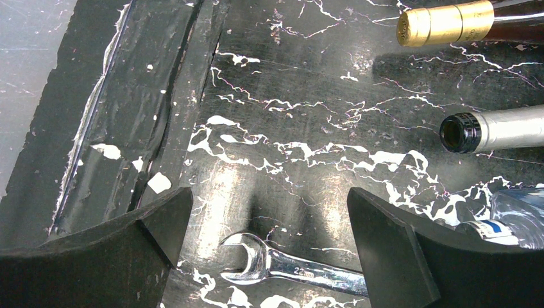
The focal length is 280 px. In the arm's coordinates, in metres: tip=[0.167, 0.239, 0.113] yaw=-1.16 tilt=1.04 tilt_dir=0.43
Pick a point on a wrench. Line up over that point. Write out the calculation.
Wrench: at (271, 263)
Going straight down, the gripper lands at: (271, 197)
Offset right in the image ≈ 0.000 m
Offset up in the image ≈ -0.056 m
Image right, in the arm's axes = (cos(yaw), sin(yaw)) = (cos(-1.16), sin(-1.16)) = (0.399, -0.917)
Image up, in the arm's axes = (-sin(yaw), cos(yaw)) = (0.917, 0.399)
Move = offset right × image right + offset up × image up = 0.000 × (0.399, -0.917) + (-0.056) × (0.917, 0.399) = (-0.051, -0.022) m
Goal = tip + move = (0.167, 0.239) + (-0.051, -0.022) = (0.116, 0.217) m
Length of the move = √((-0.051)² + (-0.022)²) = 0.056 m
Already lined up (within 0.02 m)? 0.056 ≥ 0.02, so no
